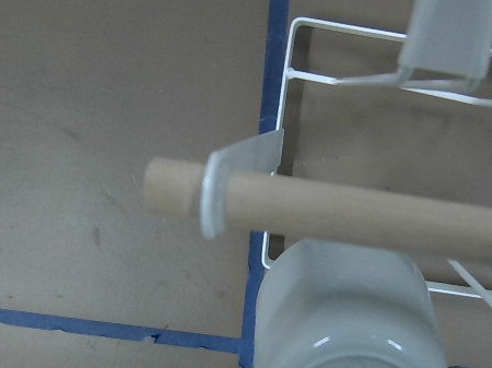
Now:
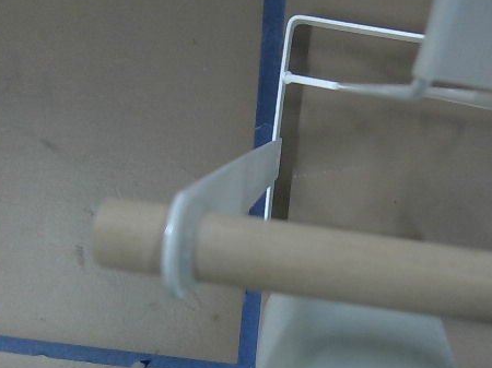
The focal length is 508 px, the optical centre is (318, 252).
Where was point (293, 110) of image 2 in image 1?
[295, 104]
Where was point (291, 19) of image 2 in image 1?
[294, 20]
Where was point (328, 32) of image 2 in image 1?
[327, 33]
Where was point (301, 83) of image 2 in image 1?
[302, 78]
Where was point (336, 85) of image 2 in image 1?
[334, 80]
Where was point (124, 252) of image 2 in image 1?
[169, 199]
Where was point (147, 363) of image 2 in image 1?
[156, 337]
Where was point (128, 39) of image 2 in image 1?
[145, 37]
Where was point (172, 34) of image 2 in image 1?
[185, 33]
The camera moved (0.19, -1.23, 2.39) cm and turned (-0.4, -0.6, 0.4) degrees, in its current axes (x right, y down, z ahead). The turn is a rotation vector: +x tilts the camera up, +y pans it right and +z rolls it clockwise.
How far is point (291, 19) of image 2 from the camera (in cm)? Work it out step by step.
Match in image 1: (294, 20)
Lens distortion: small
Without the rotation = (294, 20) rotated by (0.4, 0.6, -0.4) degrees = (298, 16)
Shift in x = 298 − 291 = 7 px, too small to triangulate
Depth ≈ 23.6 cm
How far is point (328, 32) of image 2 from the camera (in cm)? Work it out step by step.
Match in image 1: (327, 33)
Lens distortion: small
Without the rotation = (327, 33) rotated by (0.4, 0.6, -0.4) degrees = (331, 29)
Shift in x = 331 − 328 = 3 px, too small to triangulate
Depth ≈ 24.0 cm
